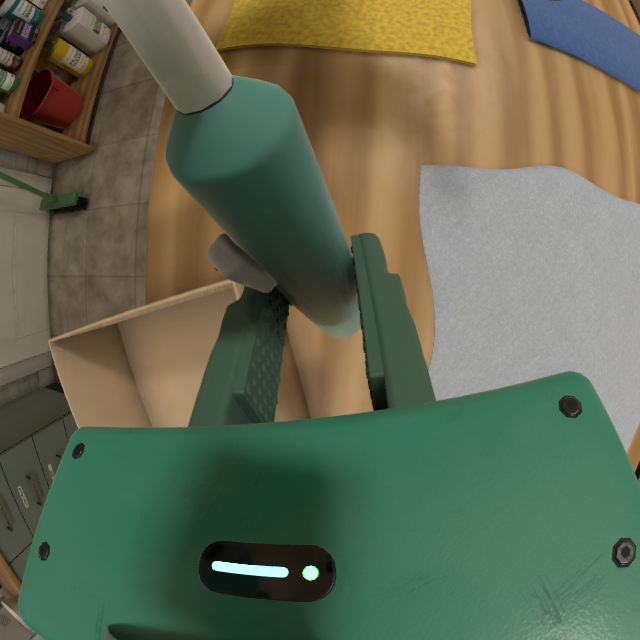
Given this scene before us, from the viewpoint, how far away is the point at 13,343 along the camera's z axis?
3.351 ft

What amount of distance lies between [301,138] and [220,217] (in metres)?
0.021

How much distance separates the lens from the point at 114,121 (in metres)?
1.084

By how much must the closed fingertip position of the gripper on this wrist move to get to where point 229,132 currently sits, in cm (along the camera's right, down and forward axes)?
(-1.3, 0.4, -10.2)

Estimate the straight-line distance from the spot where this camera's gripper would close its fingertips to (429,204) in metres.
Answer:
0.162

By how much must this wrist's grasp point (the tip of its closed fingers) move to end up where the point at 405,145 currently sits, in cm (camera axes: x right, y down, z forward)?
(7.5, -12.2, 10.8)

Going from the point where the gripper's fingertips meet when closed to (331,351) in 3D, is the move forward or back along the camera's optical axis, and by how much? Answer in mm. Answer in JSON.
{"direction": "forward", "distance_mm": 142}

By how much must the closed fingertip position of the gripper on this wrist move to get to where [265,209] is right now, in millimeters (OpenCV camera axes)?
(-10, 12, -88)

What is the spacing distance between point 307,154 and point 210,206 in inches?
0.78

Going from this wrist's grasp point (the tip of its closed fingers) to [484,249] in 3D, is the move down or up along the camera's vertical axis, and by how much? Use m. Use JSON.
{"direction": "up", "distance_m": 0.031}

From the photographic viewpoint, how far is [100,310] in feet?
4.025

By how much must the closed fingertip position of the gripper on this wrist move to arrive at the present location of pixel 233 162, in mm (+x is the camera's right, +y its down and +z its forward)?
(-13, 8, -100)

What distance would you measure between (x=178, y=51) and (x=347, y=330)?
14.7cm

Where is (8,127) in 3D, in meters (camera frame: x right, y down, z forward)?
(-1.142, -0.706, 0.643)

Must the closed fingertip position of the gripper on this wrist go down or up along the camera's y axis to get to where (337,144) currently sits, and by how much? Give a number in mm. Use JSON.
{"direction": "up", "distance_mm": 122}

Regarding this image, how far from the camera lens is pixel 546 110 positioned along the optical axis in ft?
0.749

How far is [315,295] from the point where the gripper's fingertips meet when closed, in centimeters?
4.6

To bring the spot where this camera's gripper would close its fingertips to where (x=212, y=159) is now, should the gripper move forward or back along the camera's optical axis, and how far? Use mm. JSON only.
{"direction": "back", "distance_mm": 100}

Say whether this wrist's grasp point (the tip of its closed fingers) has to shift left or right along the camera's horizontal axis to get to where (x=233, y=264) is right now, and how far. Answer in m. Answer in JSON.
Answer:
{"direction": "left", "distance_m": 0.020}

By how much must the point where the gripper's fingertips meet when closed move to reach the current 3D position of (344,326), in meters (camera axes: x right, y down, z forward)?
(0.012, 0.034, 0.012)
